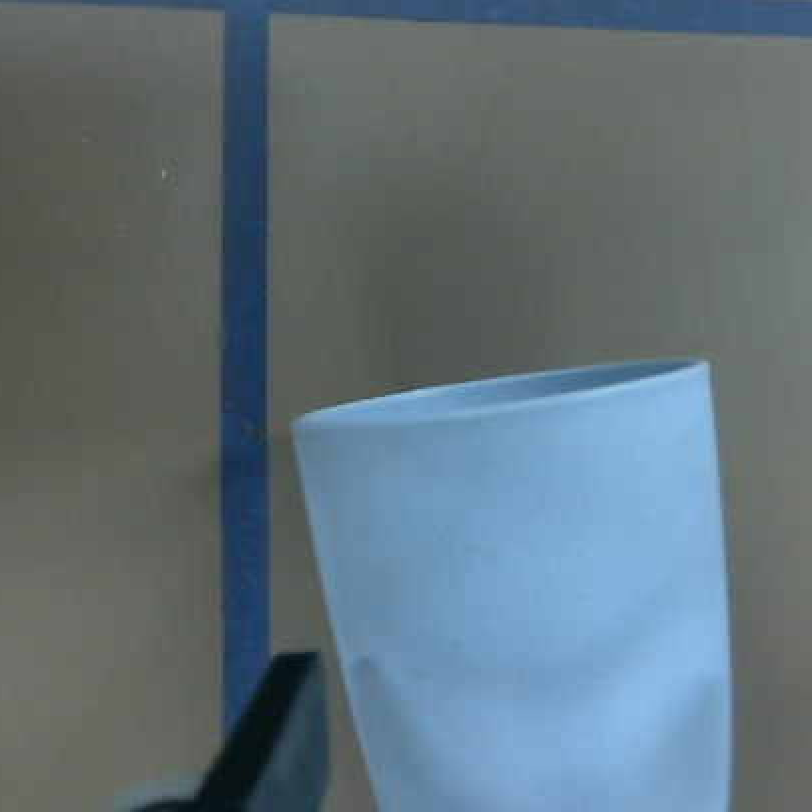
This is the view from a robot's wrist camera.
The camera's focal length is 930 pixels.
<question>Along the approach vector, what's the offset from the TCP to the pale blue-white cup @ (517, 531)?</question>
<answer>The pale blue-white cup @ (517, 531): 31 millimetres.</answer>
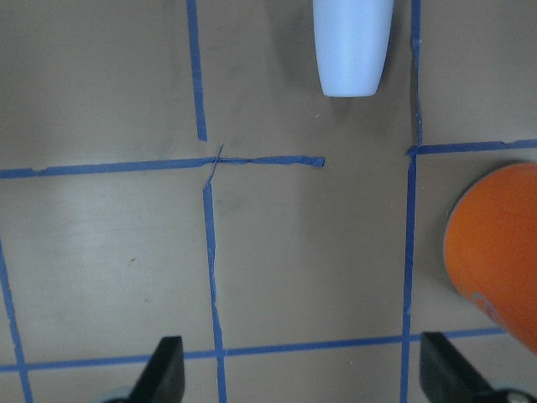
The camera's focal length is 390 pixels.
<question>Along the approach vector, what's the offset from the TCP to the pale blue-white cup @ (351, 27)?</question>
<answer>The pale blue-white cup @ (351, 27): 218 millimetres.</answer>
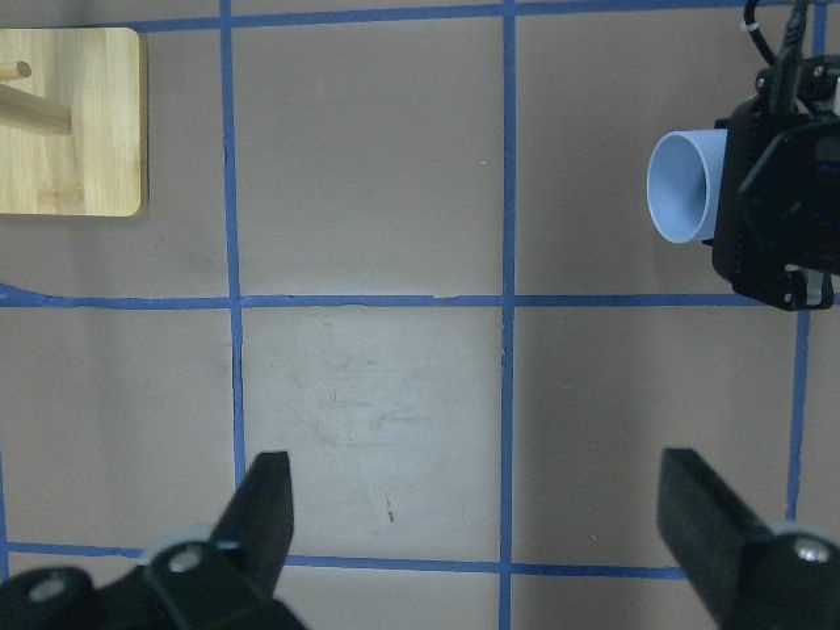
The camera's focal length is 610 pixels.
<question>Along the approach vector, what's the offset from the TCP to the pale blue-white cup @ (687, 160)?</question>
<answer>The pale blue-white cup @ (687, 160): 297 millimetres.</answer>
